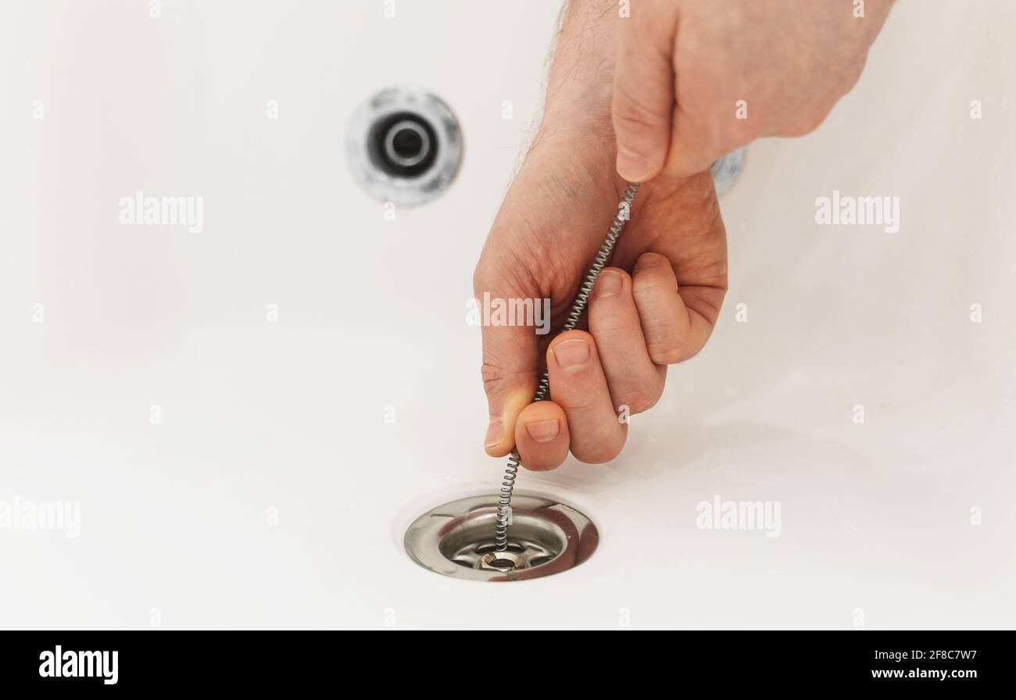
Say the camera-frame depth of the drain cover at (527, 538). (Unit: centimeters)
55.9cm, roughly.

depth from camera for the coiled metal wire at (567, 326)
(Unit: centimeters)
It's roughly 59.2cm from the lens.

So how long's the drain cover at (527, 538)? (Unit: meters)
around 0.074m

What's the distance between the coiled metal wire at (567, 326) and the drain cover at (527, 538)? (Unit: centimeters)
Looks like 9.0cm.

